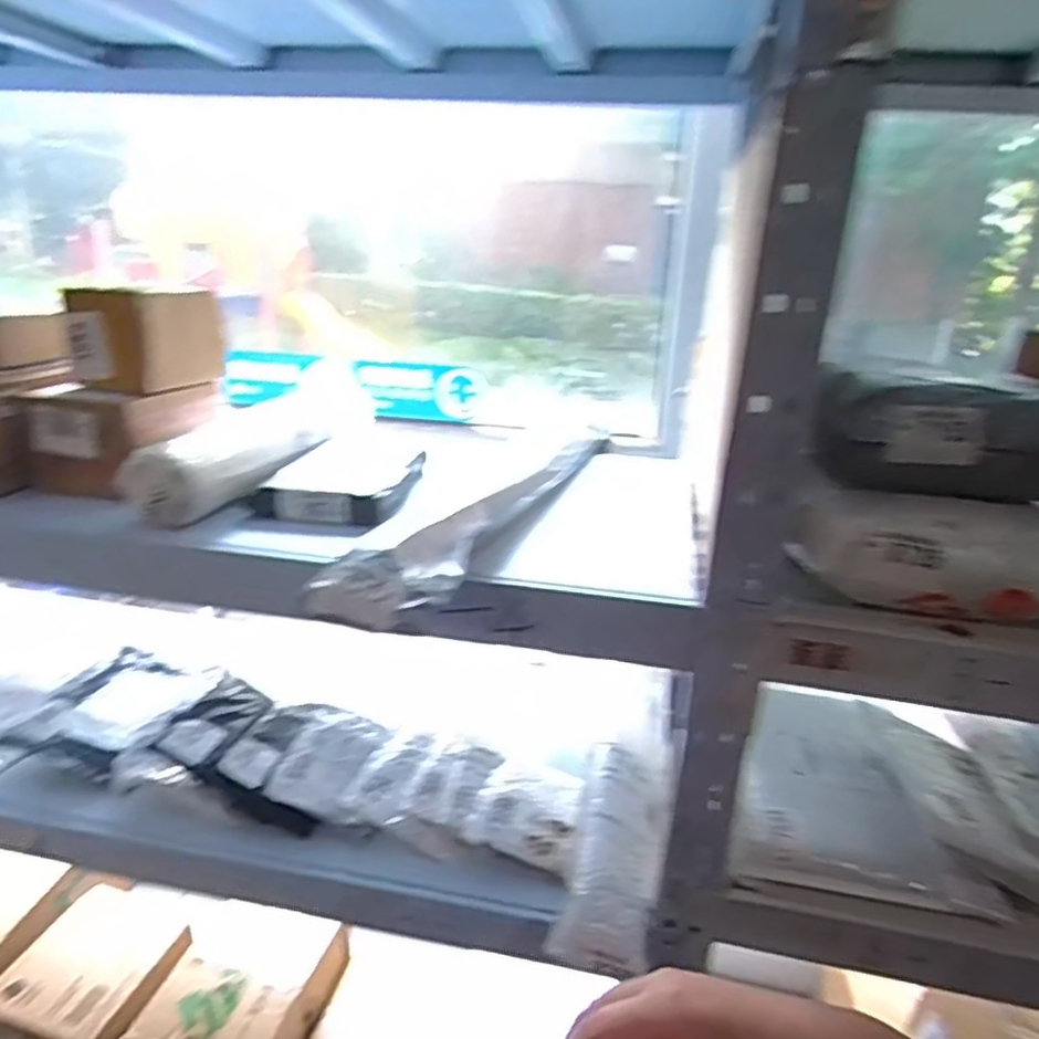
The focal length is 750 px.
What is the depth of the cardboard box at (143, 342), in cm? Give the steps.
Endpoints: (67, 338), (224, 338)
Actual size ≈ 14.7 cm
Apparent size = 224 - 67 = 157 px
Depth = focal length * actual size / apparent size = 750 * 14.7 / 157 = 70.2 cm
